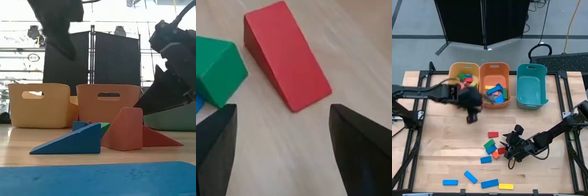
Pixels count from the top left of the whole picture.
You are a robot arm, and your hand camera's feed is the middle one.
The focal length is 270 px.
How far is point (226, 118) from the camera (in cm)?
8.9
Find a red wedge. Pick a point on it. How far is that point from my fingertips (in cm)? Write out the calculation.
Where the fingertips would meet: at (285, 113), depth ≈ 10.9 cm
Red wedge: at (285, 54), depth ≈ 15.9 cm
Forward = object depth - fingertip depth = 15.9 - 10.9 = 5.0 cm
Right of the fingertips ≈ 0.5 cm
Down from the fingertips ≈ -2.6 cm
Straight-line distance = sqrt(forward^2 + right^2 + down^2) = sqrt(5.0^2 + 0.5^2 + (-2.6)^2) = 5.7 cm
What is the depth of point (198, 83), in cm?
14.2
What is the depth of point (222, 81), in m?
0.149
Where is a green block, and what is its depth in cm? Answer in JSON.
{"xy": [199, 66], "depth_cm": 14.3}
